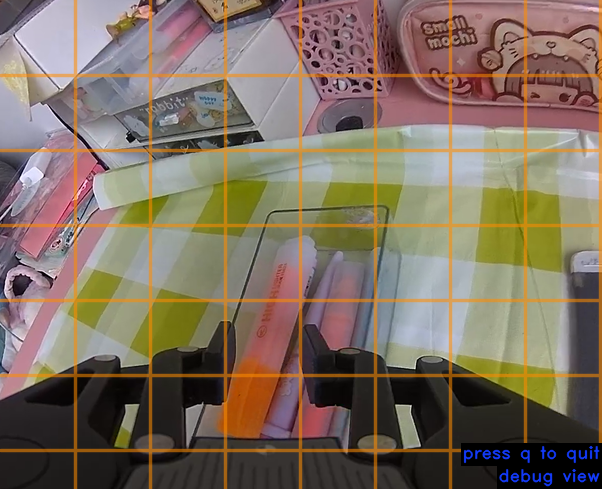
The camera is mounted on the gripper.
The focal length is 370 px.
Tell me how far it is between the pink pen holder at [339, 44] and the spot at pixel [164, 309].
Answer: Approx. 26.2 centimeters
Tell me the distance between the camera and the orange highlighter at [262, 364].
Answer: Approx. 18.2 centimeters
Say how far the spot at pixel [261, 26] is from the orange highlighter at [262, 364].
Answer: Approx. 25.7 centimeters
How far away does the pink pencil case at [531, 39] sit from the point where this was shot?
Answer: Approx. 19.0 centimeters
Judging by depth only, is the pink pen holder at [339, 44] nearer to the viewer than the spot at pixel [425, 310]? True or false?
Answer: False
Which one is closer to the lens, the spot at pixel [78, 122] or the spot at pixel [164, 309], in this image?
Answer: The spot at pixel [164, 309]
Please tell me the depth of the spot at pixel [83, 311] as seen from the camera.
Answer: Approx. 31.6 centimeters
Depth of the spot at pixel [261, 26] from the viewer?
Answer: Approx. 27.5 centimeters
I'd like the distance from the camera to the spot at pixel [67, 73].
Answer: Approx. 25.1 centimeters
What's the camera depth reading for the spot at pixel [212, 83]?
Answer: Approx. 24.6 centimeters
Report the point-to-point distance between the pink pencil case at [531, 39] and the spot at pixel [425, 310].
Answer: Approx. 19.1 centimeters
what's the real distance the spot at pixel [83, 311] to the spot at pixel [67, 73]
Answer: Approx. 22.1 centimeters
